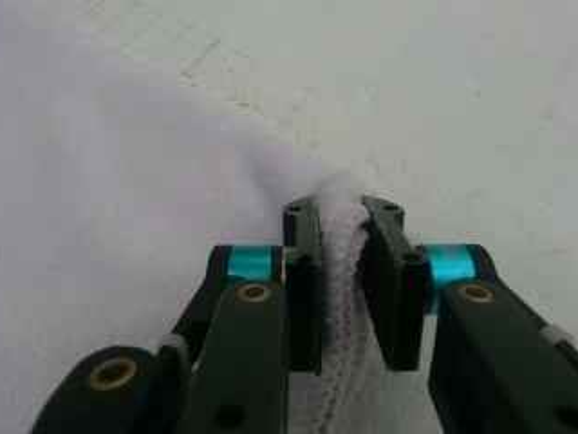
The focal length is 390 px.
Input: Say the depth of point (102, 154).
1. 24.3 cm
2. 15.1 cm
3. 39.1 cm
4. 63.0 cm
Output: 2
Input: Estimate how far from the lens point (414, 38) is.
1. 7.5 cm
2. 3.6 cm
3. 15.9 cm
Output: 3
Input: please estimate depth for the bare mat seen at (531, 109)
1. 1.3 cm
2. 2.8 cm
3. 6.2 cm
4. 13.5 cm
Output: 4
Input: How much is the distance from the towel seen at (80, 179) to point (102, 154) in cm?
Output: 1.3 cm.
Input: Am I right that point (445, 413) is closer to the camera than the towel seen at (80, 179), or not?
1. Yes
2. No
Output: 1
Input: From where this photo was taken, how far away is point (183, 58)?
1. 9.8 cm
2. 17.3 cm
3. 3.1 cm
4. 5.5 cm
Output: 2
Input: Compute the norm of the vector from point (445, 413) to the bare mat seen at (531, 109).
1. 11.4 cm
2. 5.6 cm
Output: 1
